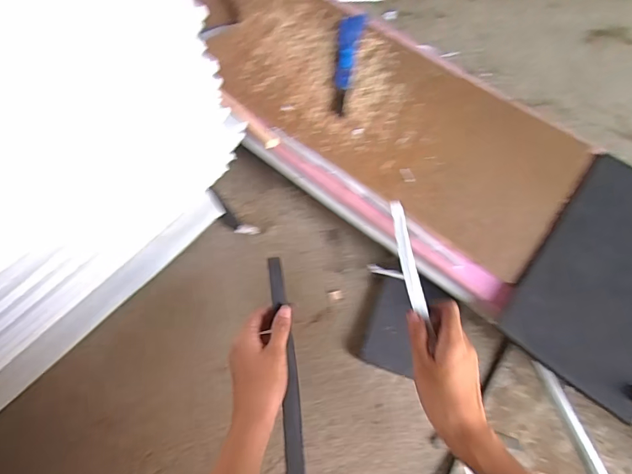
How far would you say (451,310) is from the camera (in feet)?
1.256

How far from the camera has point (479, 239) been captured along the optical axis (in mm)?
487

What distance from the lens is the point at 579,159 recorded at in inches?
20.49

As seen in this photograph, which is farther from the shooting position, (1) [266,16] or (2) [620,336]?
(1) [266,16]

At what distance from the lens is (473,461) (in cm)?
31.8

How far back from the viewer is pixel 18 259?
401 millimetres

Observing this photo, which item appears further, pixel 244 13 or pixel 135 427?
pixel 244 13

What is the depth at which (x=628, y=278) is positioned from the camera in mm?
451

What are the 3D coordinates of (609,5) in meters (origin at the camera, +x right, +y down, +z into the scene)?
(0.534, -0.422, 0.768)

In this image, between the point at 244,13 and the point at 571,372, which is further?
the point at 244,13

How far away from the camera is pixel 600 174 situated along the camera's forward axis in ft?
1.667

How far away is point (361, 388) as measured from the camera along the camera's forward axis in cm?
49.1

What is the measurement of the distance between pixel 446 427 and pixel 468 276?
0.612 feet

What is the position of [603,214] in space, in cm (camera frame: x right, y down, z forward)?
(32.7, -2.5, 47.9)

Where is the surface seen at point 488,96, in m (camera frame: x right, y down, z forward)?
(0.229, -0.186, 0.557)

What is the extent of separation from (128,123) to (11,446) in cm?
37.2

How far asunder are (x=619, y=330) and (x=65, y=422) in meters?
0.606

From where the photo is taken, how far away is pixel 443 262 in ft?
1.583

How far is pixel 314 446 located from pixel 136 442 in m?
0.198

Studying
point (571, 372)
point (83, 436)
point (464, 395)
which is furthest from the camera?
point (83, 436)

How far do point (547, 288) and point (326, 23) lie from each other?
1.532 ft

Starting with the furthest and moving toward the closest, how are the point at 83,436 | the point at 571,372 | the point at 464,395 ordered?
the point at 83,436, the point at 571,372, the point at 464,395

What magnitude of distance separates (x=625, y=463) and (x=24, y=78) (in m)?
0.703
